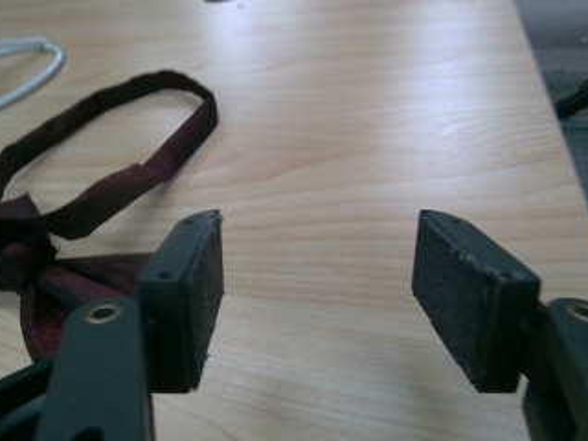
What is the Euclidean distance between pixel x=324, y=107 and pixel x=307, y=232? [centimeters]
9.2

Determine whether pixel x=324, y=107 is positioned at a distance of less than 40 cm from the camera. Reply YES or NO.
YES.

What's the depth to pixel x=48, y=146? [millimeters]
240

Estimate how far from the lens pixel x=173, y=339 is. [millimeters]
70

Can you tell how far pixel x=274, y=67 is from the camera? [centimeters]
26.9

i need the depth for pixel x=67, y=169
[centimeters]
22.1

